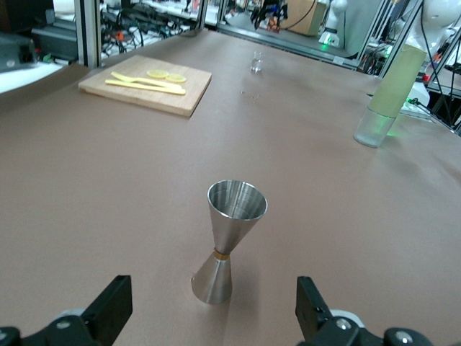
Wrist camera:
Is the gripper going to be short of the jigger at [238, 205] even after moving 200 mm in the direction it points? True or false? false
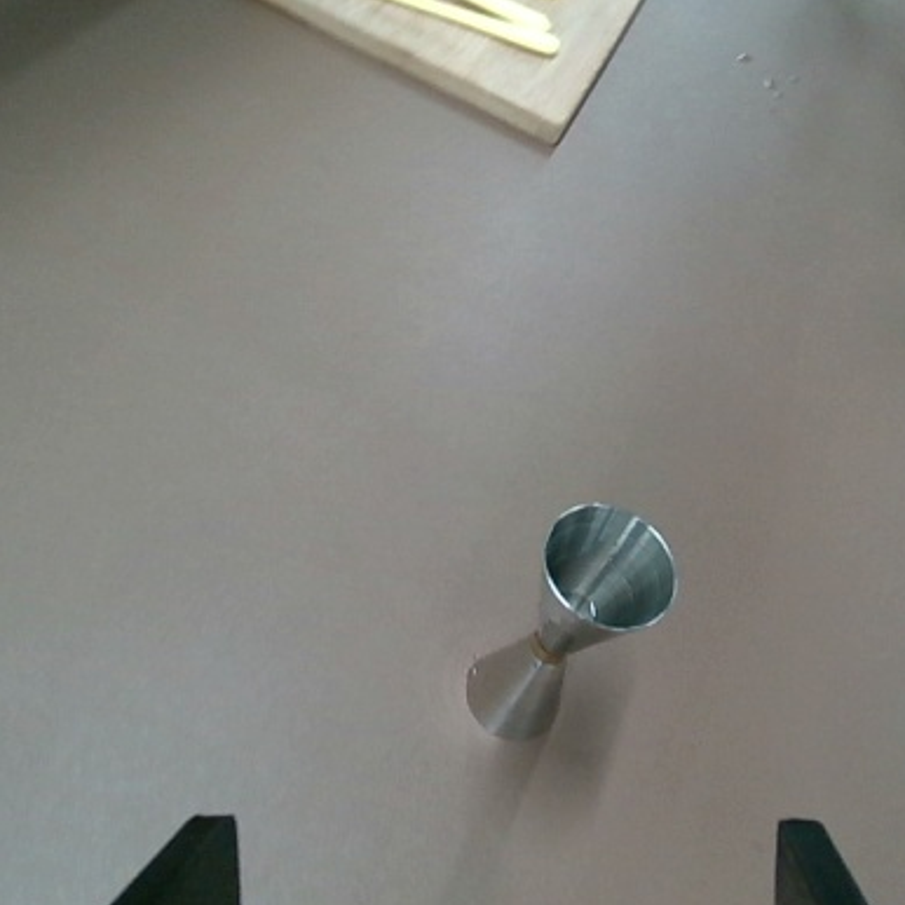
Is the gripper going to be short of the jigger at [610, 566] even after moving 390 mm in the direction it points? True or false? false
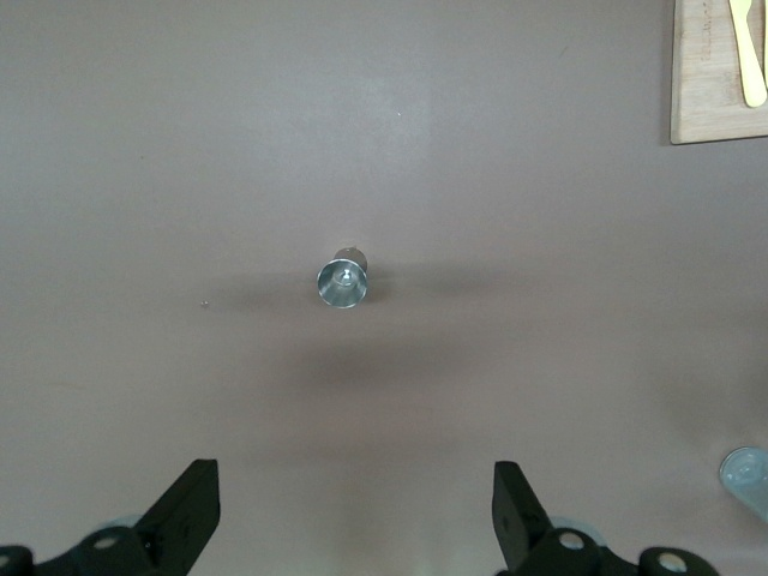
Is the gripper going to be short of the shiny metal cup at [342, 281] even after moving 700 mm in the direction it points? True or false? false
